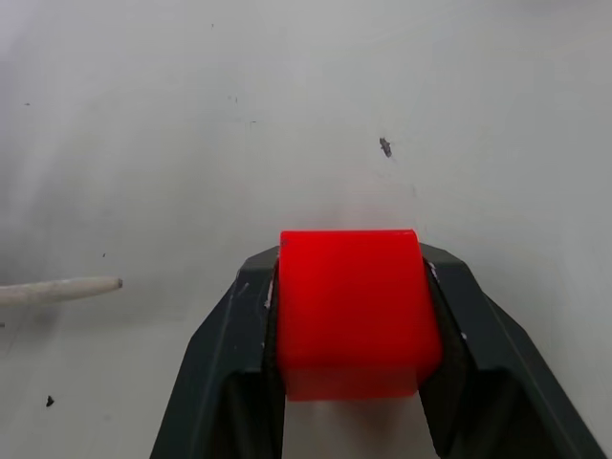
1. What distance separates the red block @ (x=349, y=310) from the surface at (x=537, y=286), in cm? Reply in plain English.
~5.4 cm
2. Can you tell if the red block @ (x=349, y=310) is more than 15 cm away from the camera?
no
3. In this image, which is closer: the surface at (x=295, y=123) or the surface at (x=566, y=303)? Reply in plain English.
The surface at (x=566, y=303) sits closer.
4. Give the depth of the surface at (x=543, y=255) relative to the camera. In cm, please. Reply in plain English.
It's about 9.4 cm away.
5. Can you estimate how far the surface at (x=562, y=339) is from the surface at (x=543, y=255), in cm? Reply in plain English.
Best guess: 2.1 cm.
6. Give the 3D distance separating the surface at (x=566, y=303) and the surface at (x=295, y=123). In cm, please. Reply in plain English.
Just about 9.2 cm.
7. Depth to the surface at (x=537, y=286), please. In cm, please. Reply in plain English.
It's roughly 9.1 cm from the lens.
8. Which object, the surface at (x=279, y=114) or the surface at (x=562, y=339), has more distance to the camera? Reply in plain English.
The surface at (x=279, y=114) is further away.
